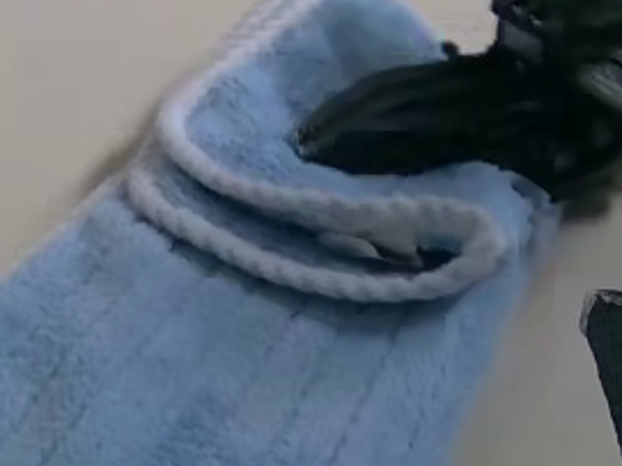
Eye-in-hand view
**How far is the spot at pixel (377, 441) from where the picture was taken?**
19.6 centimetres

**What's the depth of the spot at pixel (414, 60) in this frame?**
32.5 centimetres

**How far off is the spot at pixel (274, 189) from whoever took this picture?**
23.9 centimetres

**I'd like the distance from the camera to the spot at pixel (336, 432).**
19.5 centimetres

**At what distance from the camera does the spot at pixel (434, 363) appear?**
21.7 centimetres

